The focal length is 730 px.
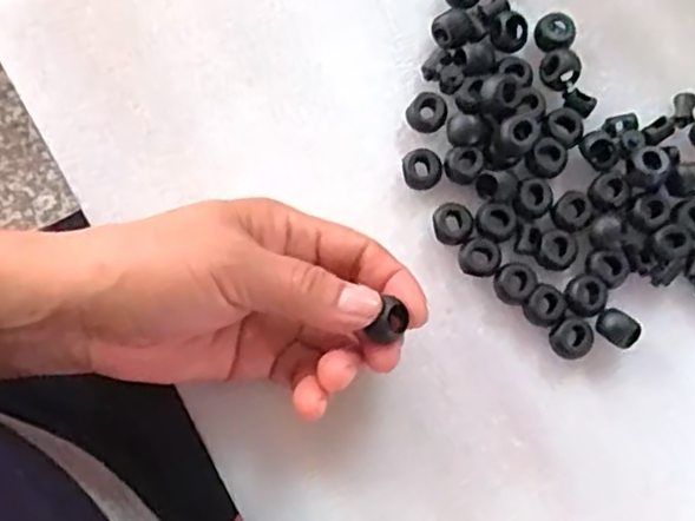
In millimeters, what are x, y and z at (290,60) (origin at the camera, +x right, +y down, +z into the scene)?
(-26, -91, 333)

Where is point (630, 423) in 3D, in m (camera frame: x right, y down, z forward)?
(0.120, 0.069, 0.310)

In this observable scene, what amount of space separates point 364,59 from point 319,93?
27mm

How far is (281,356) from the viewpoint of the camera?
300 mm

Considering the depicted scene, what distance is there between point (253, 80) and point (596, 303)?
18.1 cm

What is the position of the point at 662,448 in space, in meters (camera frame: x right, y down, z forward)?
(0.134, 0.080, 0.310)

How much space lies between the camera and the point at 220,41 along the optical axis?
332 mm

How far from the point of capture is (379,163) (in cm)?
32.7

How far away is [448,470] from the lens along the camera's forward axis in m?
0.309

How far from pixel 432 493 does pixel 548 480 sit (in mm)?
49

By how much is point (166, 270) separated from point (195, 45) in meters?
0.127

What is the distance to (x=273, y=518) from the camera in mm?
304

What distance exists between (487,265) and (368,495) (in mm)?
110

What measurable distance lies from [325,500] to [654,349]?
15.5cm

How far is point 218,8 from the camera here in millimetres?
331

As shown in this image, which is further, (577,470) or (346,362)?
(577,470)

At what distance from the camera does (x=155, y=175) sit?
1.056 ft

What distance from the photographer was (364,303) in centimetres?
26.5

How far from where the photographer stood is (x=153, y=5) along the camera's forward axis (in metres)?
0.330

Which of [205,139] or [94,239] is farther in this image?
[205,139]

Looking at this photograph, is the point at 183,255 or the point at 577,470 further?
the point at 577,470
